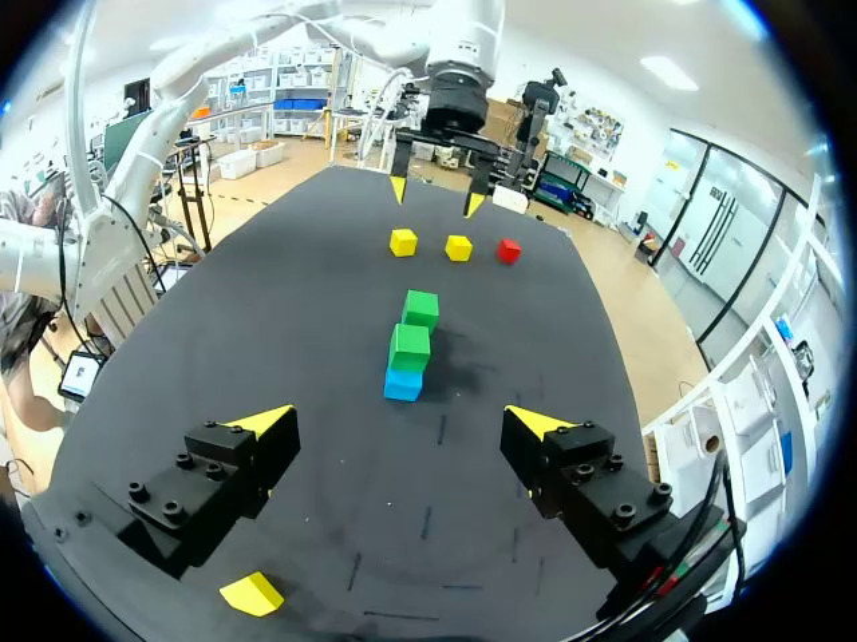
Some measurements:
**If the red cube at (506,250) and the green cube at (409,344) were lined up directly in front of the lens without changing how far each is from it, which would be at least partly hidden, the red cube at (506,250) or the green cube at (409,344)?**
The red cube

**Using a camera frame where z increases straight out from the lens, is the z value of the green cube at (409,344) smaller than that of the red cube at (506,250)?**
Yes

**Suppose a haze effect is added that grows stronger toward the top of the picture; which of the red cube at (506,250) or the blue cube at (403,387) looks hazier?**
The red cube

